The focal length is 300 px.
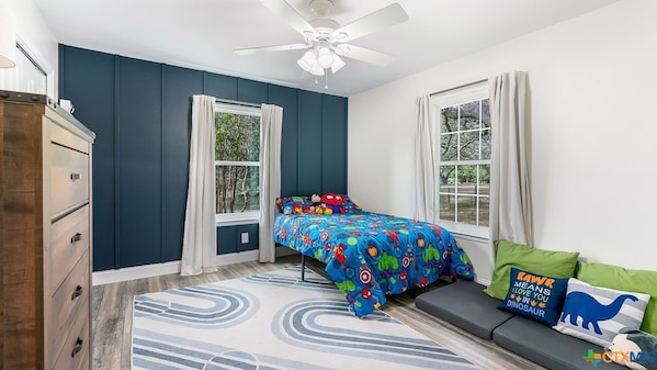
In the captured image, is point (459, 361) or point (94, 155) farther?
point (94, 155)

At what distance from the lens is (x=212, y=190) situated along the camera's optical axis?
12.1 feet

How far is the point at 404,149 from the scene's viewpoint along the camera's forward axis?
4042mm

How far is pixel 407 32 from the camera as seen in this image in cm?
272

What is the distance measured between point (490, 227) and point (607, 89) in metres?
1.43

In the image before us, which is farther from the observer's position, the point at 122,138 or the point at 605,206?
the point at 122,138

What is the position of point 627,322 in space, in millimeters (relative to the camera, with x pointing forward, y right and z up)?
(1987, 1915, -878)

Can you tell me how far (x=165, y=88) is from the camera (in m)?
3.45

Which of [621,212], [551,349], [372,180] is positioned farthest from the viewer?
[372,180]

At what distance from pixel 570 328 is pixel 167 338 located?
2.87 metres

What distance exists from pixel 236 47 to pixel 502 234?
324 cm

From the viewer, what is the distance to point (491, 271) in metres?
3.02

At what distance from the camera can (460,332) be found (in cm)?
239

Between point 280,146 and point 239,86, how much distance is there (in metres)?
0.96

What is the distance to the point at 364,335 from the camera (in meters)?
2.30

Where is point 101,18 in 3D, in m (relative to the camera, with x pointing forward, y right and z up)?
(2.42, -1.91, 1.40)

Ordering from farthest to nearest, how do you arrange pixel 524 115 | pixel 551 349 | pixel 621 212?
pixel 524 115 → pixel 621 212 → pixel 551 349

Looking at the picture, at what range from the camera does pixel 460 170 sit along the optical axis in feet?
11.6

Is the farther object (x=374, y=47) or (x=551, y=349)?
(x=374, y=47)

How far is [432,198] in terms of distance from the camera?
363 cm

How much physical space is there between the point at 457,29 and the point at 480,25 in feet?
0.60

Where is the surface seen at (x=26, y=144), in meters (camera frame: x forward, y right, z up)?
(0.68, -0.71, 0.10)

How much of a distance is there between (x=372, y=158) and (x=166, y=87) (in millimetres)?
2917
